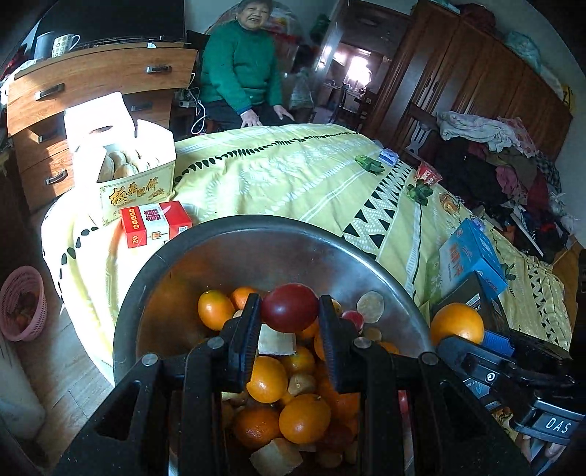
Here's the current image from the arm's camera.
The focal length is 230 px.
1. How far is the spot at (365, 349) located from the spot at (282, 327) (cm)? Roughly is fine.
5 centimetres
2. camera to the spot at (393, 240) longer than camera to the spot at (282, 327)?
Yes
3. Let me know the depth of the spot at (365, 349). Answer in cm. Roughly is fine.
7 centimetres
4. the spot at (334, 434) or the spot at (126, 123) nearer to camera
The spot at (334, 434)
5. What depth would a depth sensor at the camera report for the spot at (428, 252) (cm)? Roughly is fine.
49 centimetres
